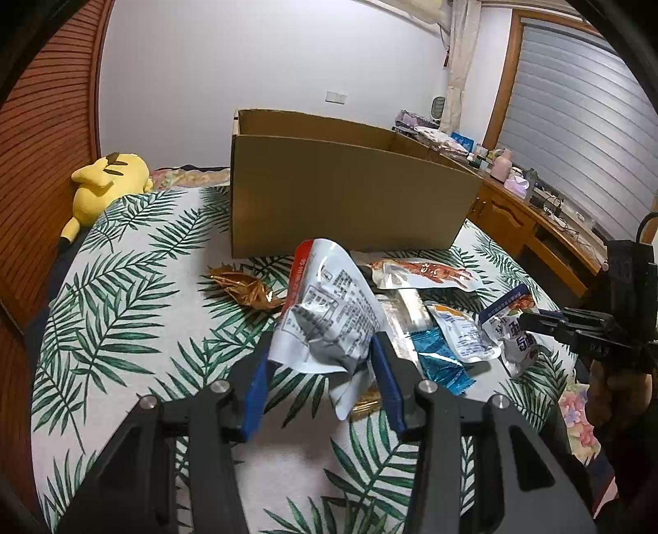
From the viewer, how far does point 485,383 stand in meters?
0.182

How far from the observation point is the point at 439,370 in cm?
17.2

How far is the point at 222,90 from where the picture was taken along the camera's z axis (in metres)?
1.360

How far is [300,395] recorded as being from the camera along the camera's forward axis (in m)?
0.154

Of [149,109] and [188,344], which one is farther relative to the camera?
[149,109]

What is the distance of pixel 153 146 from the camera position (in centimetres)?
141.2

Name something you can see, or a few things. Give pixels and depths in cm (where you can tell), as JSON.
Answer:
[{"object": "wooden dresser", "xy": [535, 230], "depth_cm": 102.4}, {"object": "gold wrapper", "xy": [247, 288], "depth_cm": 19.7}, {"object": "yellow plush toy", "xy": [107, 181]}, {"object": "blue packet", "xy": [440, 357], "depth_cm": 17.6}, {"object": "open cardboard box", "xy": [346, 197], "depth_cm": 23.8}]

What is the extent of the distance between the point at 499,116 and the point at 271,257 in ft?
7.151

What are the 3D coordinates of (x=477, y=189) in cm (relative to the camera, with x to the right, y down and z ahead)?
(20.6, -11.4, 28.8)

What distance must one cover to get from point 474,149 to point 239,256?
6.966 ft

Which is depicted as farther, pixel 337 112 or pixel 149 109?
pixel 337 112

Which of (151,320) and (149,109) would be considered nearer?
(151,320)

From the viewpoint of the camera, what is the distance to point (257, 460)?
0.114m

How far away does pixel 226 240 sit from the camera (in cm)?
26.6

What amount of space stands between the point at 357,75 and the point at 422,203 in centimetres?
203.9

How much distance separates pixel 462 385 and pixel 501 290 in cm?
21.9

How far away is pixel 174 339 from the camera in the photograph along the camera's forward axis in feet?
0.529

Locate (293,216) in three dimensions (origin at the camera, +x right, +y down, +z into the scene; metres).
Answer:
(-0.031, -0.053, 0.234)
